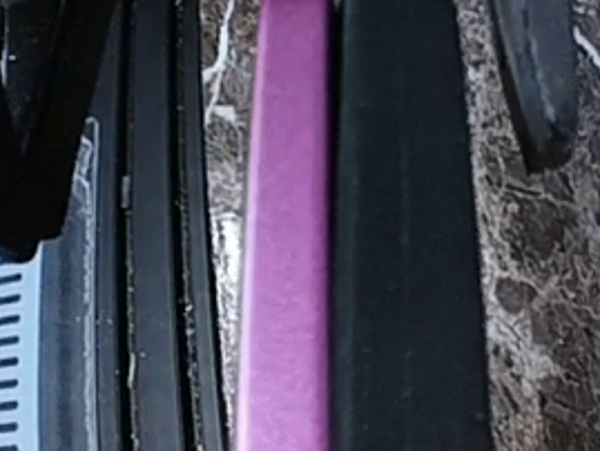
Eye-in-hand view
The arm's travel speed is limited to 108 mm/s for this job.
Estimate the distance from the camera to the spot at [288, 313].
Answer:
About 57 mm
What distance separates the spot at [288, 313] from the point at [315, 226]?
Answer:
About 8 mm
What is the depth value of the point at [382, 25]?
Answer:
About 71 mm
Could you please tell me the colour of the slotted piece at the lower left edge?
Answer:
Light blue
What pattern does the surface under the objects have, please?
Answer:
A veined, marble-like pattern
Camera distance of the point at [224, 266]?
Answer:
About 350 mm
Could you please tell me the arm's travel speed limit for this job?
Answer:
108 mm/s
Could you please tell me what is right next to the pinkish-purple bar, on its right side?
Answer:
A wide black bar is right next to it on the right.
